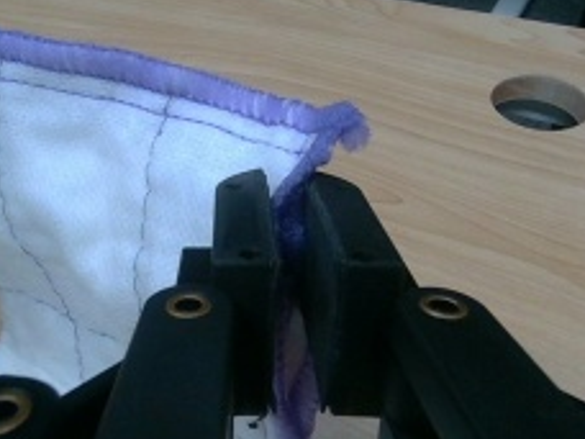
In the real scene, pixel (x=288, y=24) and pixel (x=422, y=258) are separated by 21.8cm, point to point.
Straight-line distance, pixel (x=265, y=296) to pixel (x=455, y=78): 29.8cm.
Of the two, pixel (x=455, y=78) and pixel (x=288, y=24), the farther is pixel (x=288, y=24).
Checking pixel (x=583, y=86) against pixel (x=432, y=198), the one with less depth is pixel (x=432, y=198).
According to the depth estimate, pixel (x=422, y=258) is 25.4cm from the camera.
